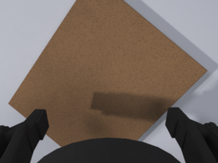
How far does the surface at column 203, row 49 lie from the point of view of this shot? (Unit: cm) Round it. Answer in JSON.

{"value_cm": 17}

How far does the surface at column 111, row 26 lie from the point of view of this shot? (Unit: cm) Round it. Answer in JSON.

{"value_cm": 16}

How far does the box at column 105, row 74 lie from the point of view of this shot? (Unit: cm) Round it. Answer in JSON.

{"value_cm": 17}

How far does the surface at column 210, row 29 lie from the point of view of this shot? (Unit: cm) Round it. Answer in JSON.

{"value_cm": 17}

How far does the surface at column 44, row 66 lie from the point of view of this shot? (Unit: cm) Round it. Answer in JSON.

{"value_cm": 18}

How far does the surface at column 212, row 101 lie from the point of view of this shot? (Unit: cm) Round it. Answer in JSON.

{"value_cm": 18}

